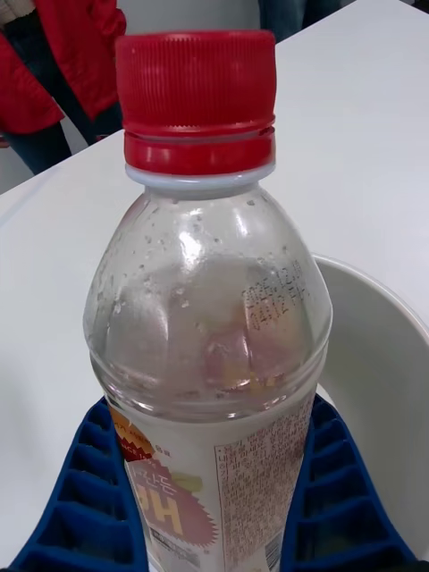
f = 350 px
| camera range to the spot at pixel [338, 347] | 30.8 centimeters |
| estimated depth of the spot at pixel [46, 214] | 61.1 centimeters |
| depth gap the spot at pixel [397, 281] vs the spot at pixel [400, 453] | 22.1 centimeters |
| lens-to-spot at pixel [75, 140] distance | 114.1 centimeters |
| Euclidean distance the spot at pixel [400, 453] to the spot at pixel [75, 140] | 122.5 centimeters |
